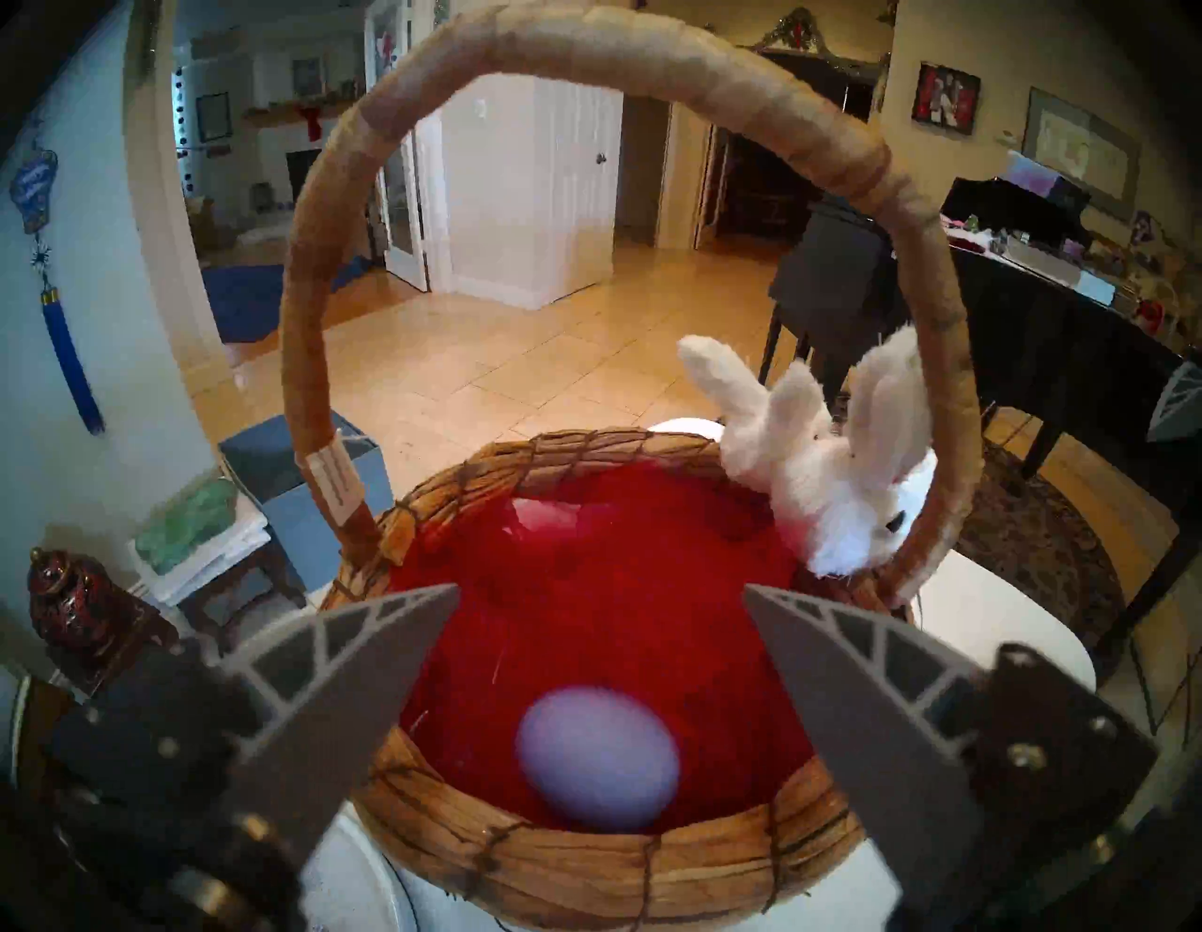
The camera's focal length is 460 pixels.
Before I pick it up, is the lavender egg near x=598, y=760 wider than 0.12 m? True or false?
false
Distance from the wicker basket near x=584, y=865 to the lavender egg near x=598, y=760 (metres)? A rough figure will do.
0.03 m
